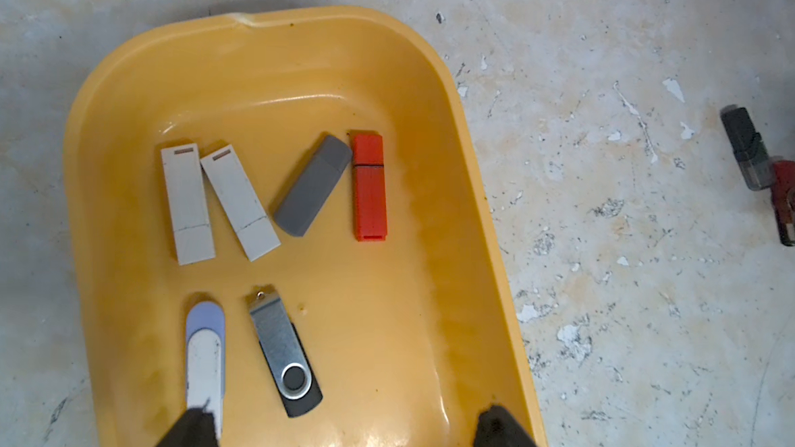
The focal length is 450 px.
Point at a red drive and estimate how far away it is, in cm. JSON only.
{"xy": [367, 143], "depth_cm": 25.2}
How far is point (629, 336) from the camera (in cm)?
27.4
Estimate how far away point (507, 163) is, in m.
0.278
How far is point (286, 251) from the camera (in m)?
0.238
